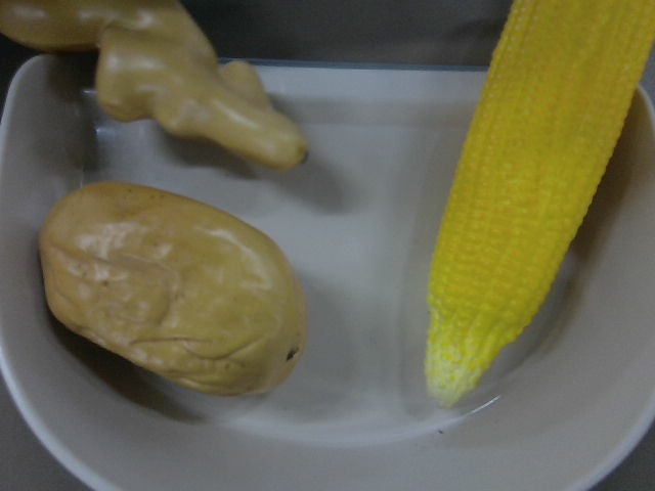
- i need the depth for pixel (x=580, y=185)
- Pixel (x=580, y=185) has a depth from the camera of 16.0 centimeters.
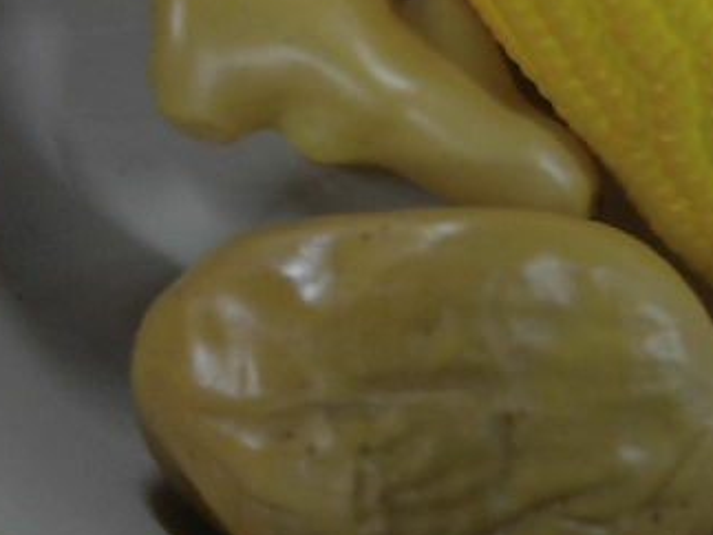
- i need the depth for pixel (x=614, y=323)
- Pixel (x=614, y=323) has a depth from the camera of 13.1 centimeters.
